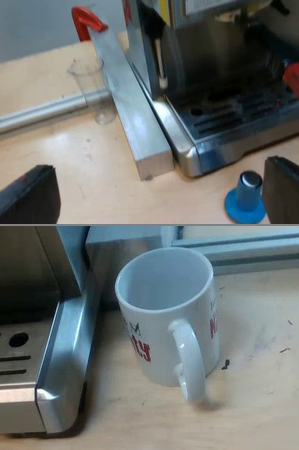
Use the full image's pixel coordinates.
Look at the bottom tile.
The span of the white mug at pixel (x=168, y=318) from edge to edge is 3.0 in.
The longest side of the white mug at pixel (x=168, y=318) is approximately 4.8 in.
The metal rail at pixel (x=276, y=248) appears at a camera distance of 19.0 in.
